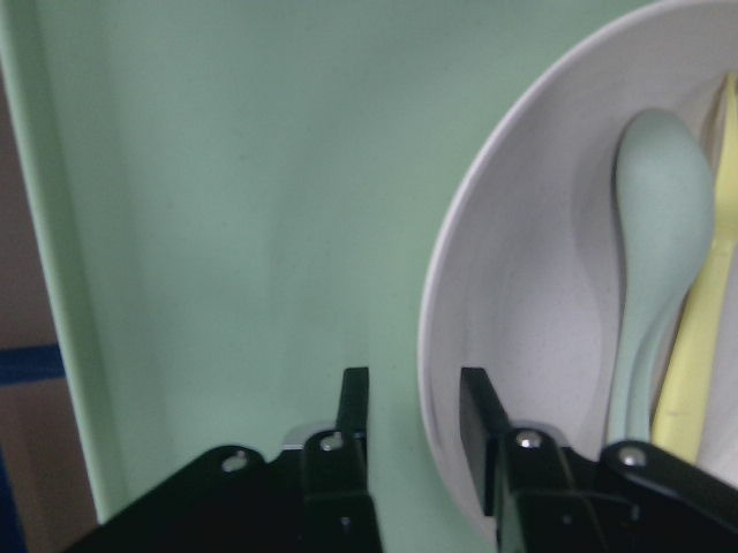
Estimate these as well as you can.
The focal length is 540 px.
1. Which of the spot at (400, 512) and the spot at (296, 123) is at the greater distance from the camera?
The spot at (400, 512).
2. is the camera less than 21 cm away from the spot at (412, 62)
Yes.
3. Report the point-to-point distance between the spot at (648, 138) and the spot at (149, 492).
~17.7 cm.
